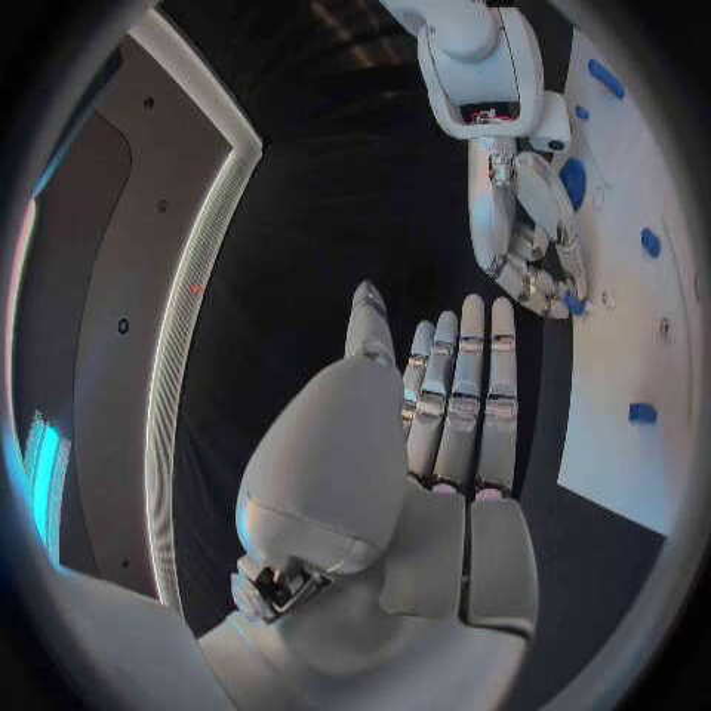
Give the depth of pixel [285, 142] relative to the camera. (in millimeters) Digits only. 1157
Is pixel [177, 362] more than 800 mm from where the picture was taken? Yes
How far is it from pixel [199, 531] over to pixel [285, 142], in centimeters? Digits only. 213.8
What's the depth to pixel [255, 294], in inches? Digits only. 34.5
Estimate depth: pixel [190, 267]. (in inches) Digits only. 40.8
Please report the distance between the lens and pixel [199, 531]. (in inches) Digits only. 28.7
